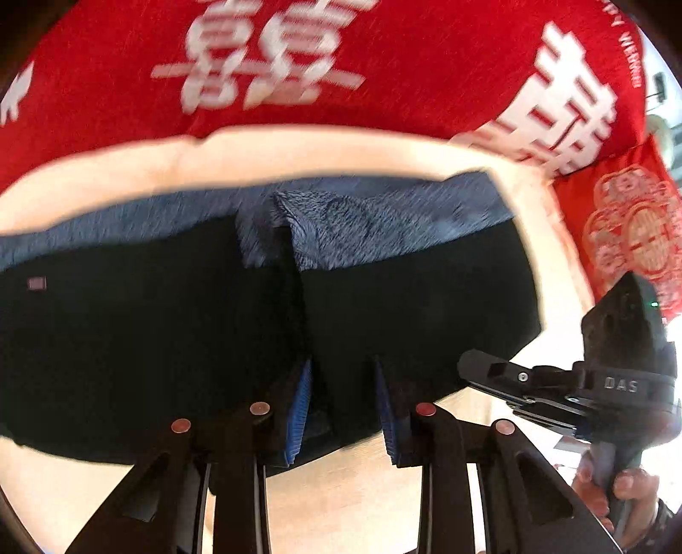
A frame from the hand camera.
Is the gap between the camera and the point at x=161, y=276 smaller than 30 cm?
Yes.
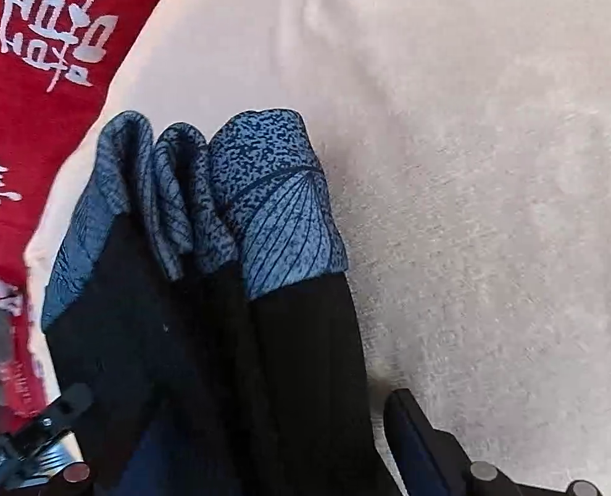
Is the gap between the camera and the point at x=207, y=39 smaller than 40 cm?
Yes.
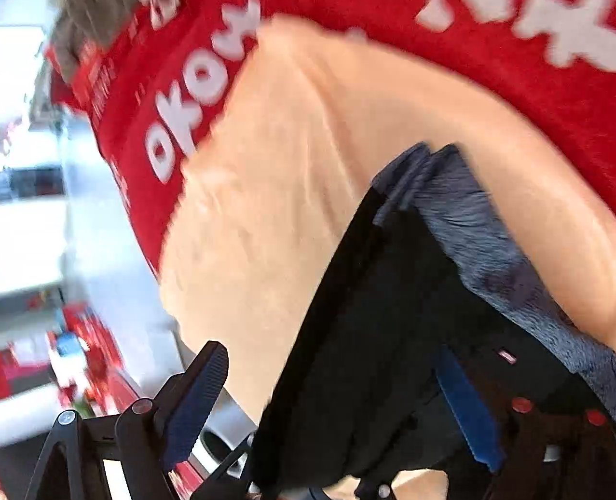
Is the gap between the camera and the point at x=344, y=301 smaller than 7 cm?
No.
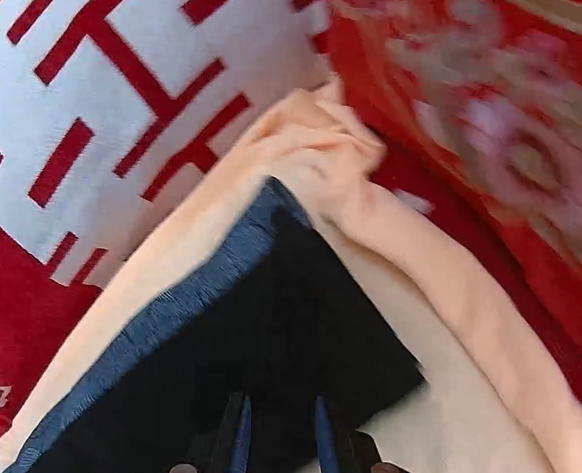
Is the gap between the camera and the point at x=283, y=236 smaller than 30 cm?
Yes.
